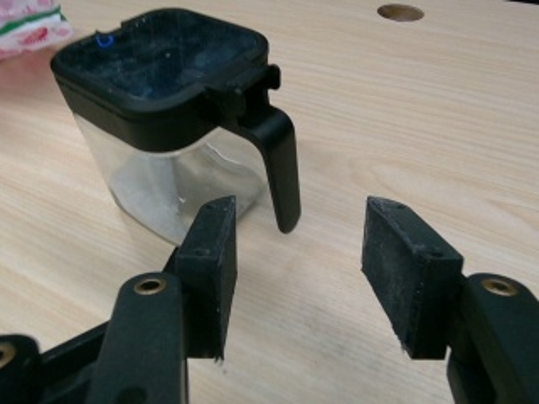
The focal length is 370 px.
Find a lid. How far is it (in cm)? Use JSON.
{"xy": [154, 78], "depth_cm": 13.5}
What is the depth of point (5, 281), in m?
0.177
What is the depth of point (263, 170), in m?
0.228
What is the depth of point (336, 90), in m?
0.291
